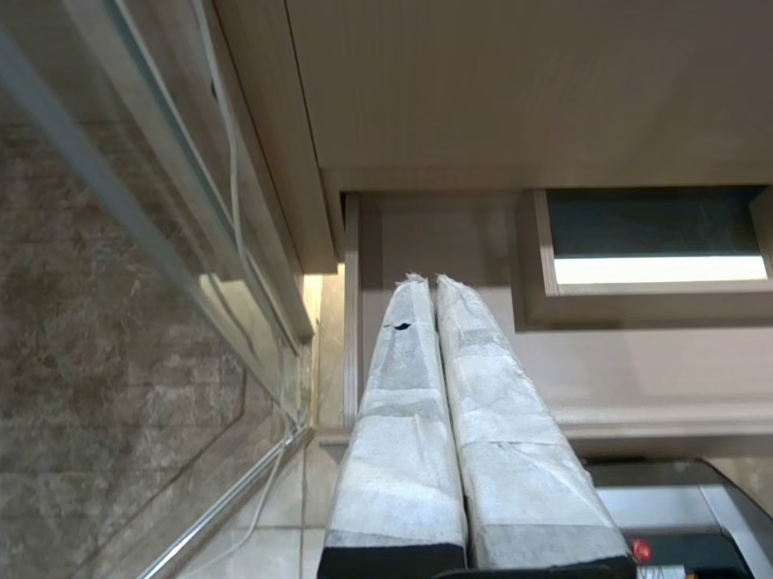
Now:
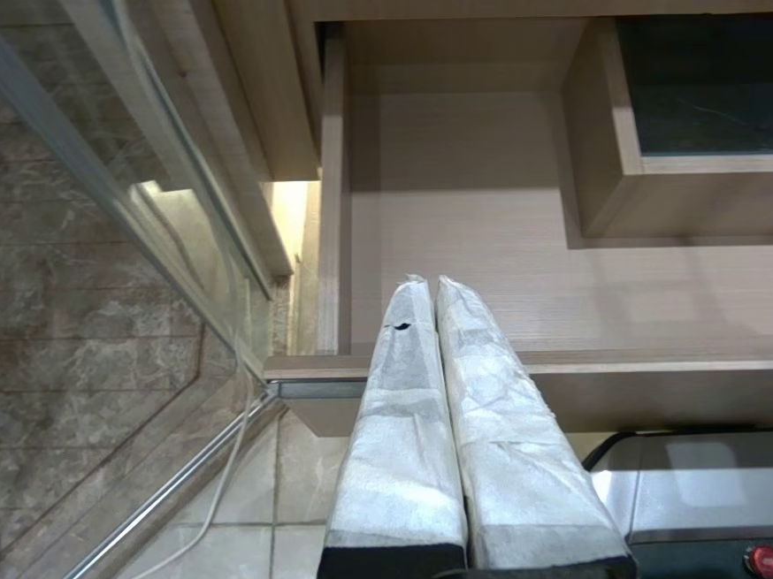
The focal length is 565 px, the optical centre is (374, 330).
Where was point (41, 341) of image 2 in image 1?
[119, 387]
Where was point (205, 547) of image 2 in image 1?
[251, 544]
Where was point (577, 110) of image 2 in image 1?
[523, 233]
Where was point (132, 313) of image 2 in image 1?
[189, 364]
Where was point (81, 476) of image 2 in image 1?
[156, 491]
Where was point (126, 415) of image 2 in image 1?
[188, 444]
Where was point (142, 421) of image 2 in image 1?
[201, 449]
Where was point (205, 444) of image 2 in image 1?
[250, 466]
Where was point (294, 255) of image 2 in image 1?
[315, 319]
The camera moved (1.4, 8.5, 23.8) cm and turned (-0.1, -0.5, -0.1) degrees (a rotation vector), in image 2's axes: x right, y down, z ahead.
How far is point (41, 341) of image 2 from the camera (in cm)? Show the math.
Match in image 1: (119, 387)
Lens distortion: small
Corrected for the turn = (119, 387) rotated by (0.1, 0.5, 0.1) degrees = (125, 385)
Disparity in x = 125 - 41 = 84 px
Pixels from centre = 125 - 374 = -249 px
Depth = (focal length × move right - pixels from centre × move ahead) / disparity = (565 × 1.4 - (-249) × 23.8) / 84 = (791 - (-5926.2)) / 84 = 6717.2 / 84 = 80.0 cm
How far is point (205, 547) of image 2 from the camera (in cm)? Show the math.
Match in image 1: (251, 544)
Lens distortion: small
Corrected for the turn = (251, 544) rotated by (0.1, 0.5, 0.1) degrees = (256, 542)
Disparity in x = 256 - 205 = 51 px
Pixels from centre = 256 - 374 = -118 px
Depth = (focal length × move right - pixels from centre × move ahead) / disparity = (565 × 1.4 - (-118) × 23.8) / 51 = (791 - (-2808.4)) / 51 = 3599.4 / 51 = 70.6 cm
